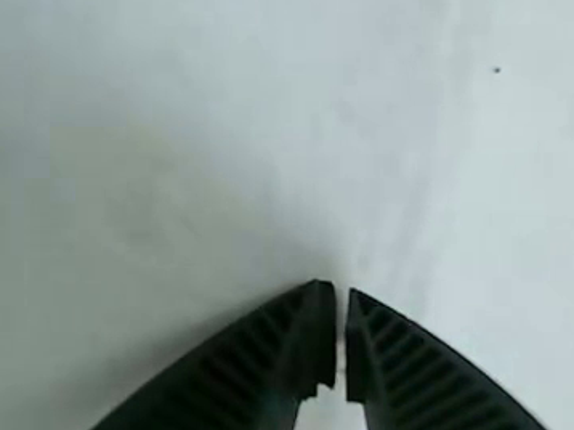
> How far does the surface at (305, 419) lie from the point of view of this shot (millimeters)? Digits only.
125
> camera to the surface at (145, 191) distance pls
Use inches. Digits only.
4.5
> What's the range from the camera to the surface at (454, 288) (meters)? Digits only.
0.126
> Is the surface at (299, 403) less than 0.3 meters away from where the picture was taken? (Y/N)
Y
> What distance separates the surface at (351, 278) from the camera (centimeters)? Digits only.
12.2
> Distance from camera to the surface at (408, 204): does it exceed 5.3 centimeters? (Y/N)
Y
